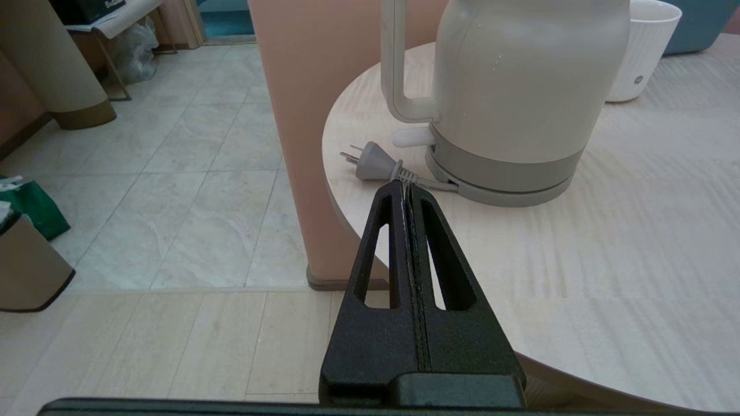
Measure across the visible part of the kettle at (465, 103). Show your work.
True span ~ 16.4 cm
Edge pixels: (387, 103), (603, 103)
Apparent span = 603 - 387 = 216 px
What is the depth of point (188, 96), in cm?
203.2
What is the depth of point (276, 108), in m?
0.753
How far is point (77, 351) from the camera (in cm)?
104.9
